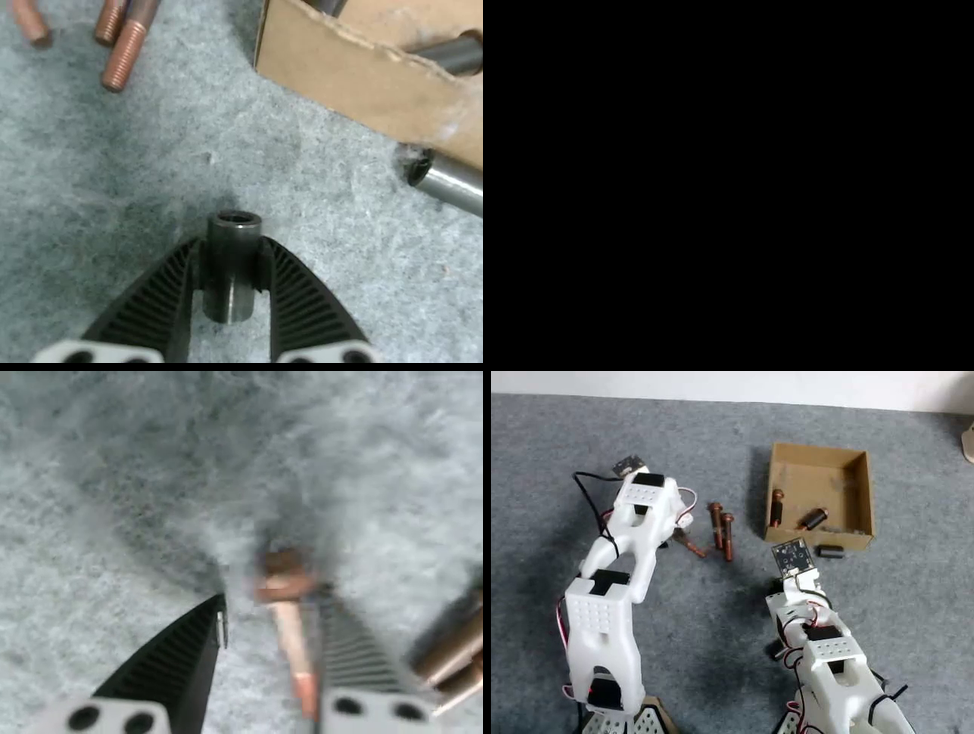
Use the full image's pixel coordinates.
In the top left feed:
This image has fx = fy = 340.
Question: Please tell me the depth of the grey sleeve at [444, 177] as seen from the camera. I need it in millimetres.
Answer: Roughly 142 mm

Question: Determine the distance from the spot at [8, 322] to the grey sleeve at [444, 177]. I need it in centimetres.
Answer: Roughly 17.4 cm

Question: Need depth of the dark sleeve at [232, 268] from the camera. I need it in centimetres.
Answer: Roughly 11.1 cm

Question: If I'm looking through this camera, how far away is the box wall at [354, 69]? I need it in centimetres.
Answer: Roughly 12.8 cm

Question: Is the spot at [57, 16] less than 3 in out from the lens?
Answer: No

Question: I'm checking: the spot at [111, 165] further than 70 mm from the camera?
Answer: Yes

